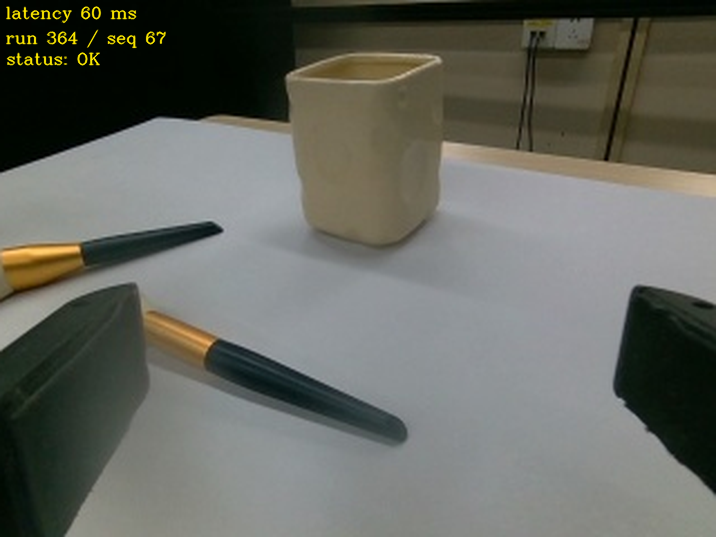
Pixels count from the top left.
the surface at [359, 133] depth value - 28 cm
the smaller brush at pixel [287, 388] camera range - 21 cm
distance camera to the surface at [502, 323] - 26 cm
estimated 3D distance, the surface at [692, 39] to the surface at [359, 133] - 127 cm
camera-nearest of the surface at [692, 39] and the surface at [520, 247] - the surface at [520, 247]
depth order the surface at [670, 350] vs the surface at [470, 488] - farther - the surface at [470, 488]
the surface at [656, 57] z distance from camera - 122 cm
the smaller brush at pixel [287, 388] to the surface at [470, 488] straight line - 8 cm
